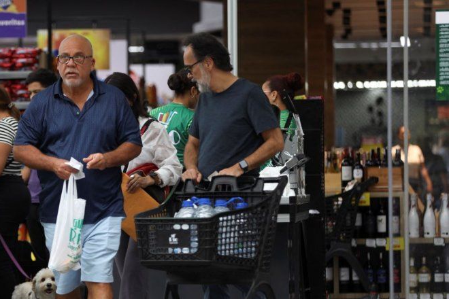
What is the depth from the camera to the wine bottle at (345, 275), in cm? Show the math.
Edge pixels: (344, 260), (344, 292)
Real size across the line of sight ≈ 28.5 cm
Apparent size = 292 - 260 = 32 px
Focal length ≈ 2090 px
Distance = focal length * real size / apparent size = 2090 * 28.5 / 32 = 1861.4 cm
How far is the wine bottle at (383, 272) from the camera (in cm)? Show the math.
Edge pixels: (381, 251), (382, 292)
Real size across the line of sight ≈ 36.4 cm
Apparent size = sqrt((382 - 381)^2 + (292 - 251)^2) = 41 px
Distance = focal length * real size / apparent size = 2090 * 36.4 / 41 = 1855.5 cm
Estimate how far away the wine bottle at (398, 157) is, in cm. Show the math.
Edge pixels: (398, 149), (398, 166)
Real size across the line of sight ≈ 12.5 cm
Apparent size = 166 - 149 = 17 px
Distance = focal length * real size / apparent size = 2090 * 12.5 / 17 = 1536.8 cm
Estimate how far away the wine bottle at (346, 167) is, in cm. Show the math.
Edge pixels: (345, 149), (345, 187)
Real size across the line of sight ≈ 33.9 cm
Apparent size = 187 - 149 = 38 px
Distance = focal length * real size / apparent size = 2090 * 33.9 / 38 = 1864.5 cm
